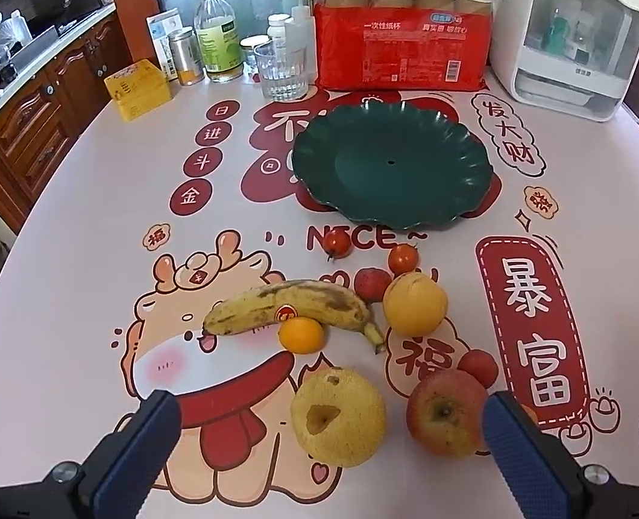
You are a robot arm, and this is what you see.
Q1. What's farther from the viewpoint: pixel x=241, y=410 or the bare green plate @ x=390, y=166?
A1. The bare green plate @ x=390, y=166.

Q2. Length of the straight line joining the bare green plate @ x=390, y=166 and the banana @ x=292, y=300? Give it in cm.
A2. 22.1 cm.

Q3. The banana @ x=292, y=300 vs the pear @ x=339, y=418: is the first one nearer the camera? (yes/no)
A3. No.

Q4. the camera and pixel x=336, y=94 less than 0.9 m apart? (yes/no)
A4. Yes.

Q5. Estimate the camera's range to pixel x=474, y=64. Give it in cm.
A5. 51.3 cm.

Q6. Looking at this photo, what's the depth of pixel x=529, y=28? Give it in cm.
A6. 43.8 cm.

